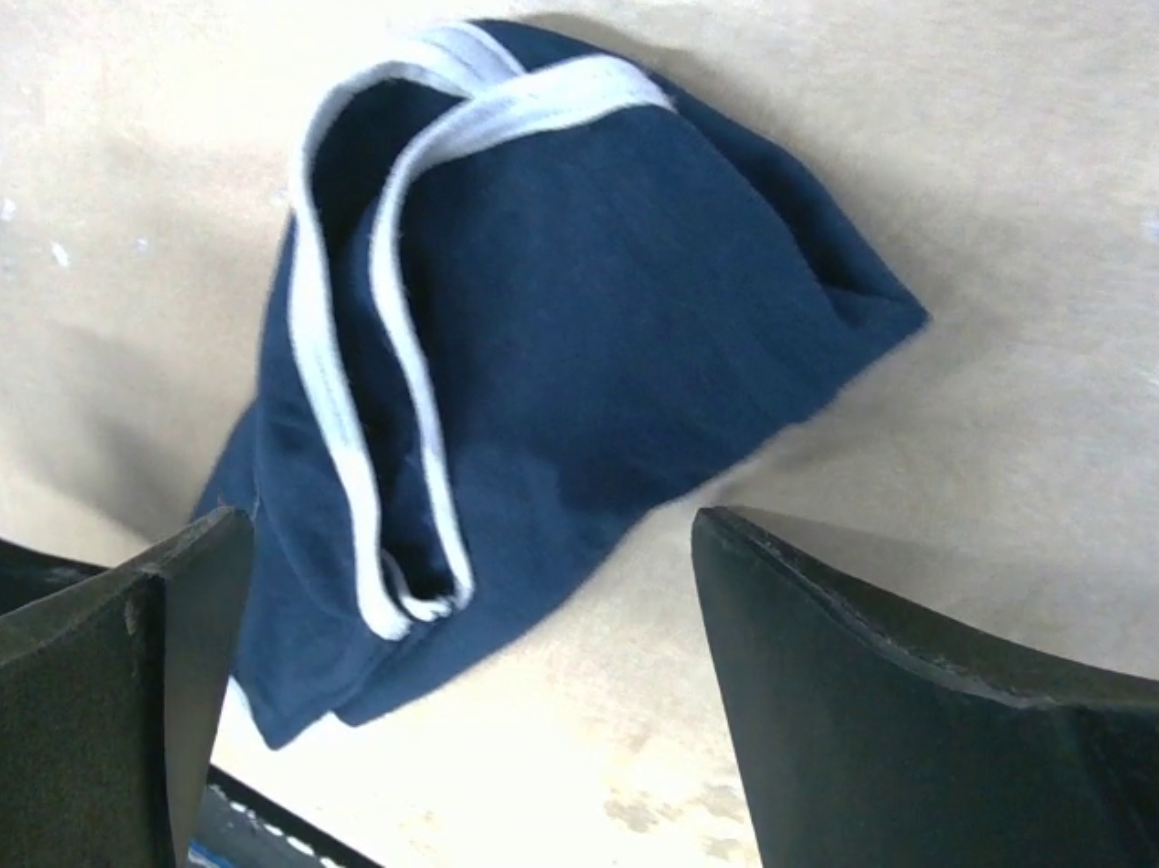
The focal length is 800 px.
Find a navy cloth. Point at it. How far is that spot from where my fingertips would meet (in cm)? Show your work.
Where the fingertips would meet: pixel (472, 524), depth ≈ 15.0 cm
Navy cloth: pixel (657, 300), depth ≈ 11.9 cm
Forward = object depth - fingertip depth = 11.9 - 15.0 = -3.1 cm
Right of the fingertips ≈ 2.8 cm
Down from the fingertips ≈ -3.7 cm
Total distance = sqrt(forward^2 + right^2 + down^2) = sqrt((-3.1)^2 + 2.8^2 + (-3.7)^2) = 5.6 cm
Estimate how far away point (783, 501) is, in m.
0.141
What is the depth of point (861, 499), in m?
0.133
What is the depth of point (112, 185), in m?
0.195
